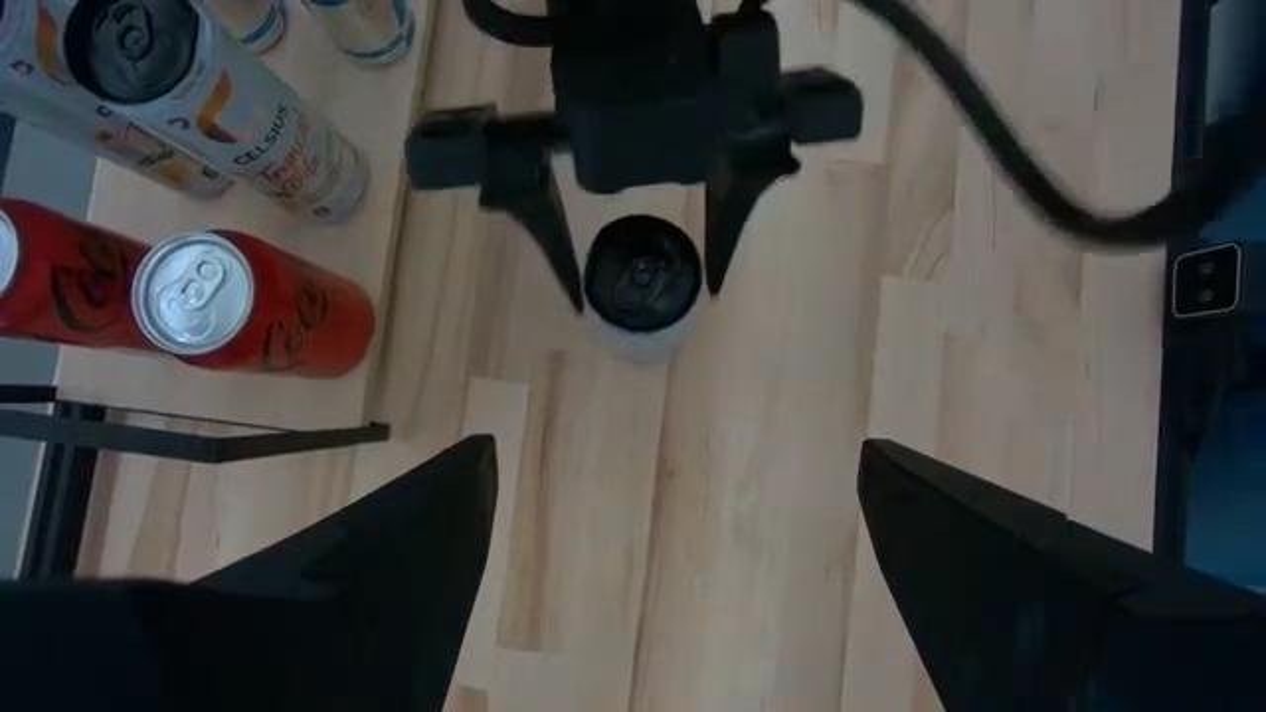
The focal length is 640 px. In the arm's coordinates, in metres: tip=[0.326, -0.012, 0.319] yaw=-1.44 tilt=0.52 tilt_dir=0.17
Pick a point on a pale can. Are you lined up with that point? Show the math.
Pale can: at (46, 99)
Spot straight below the gripper: (665, 472)
Error right in the image ≈ -0.278 m
Error up in the image ≈ 0.163 m
Image right, in the arm's axes = (cos(yaw), sin(yaw)) = (cos(-1.44), sin(-1.44)) = (0.130, -0.991)
Image up, in the arm's axes = (-sin(yaw), cos(yaw)) = (0.991, 0.130)
Move = error right × image right + error up × image up = -0.278 × (0.130, -0.991) + 0.163 × (0.991, 0.130) = (0.125, 0.297) m
New position = tip + move = (0.326, -0.012) + (0.125, 0.297) = (0.451, 0.285) m
Distance to move = √(0.125² + 0.297²) = 0.322 m
Lined up (within 0.02 m)? 0.322 ≥ 0.02, so no
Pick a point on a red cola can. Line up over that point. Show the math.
Red cola can: at (68, 264)
Spot straight below the gripper: (665, 472)
Error right in the image ≈ -0.278 m
Error up in the image ≈ 0.094 m
Image right, in the arm's axes = (cos(yaw), sin(yaw)) = (cos(-1.44), sin(-1.44)) = (0.130, -0.991)
Image up, in the arm's axes = (-sin(yaw), cos(yaw)) = (0.991, 0.130)
Move = error right × image right + error up × image up = -0.278 × (0.130, -0.991) + 0.094 × (0.991, 0.130) = (0.057, 0.288) m
New position = tip + move = (0.326, -0.012) + (0.057, 0.288) = (0.383, 0.276) m
Distance to move = √(0.057² + 0.288²) = 0.294 m
Lined up to begin with (within 0.02 m)? 0.294 ≥ 0.02, so no
